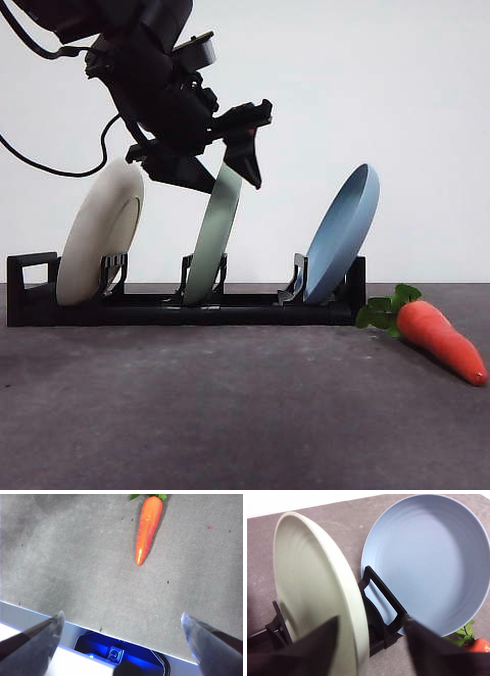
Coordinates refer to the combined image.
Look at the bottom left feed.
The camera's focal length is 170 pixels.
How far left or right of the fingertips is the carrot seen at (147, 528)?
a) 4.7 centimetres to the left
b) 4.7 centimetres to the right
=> b
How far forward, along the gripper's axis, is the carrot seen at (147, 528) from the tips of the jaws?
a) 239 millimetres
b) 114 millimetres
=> a
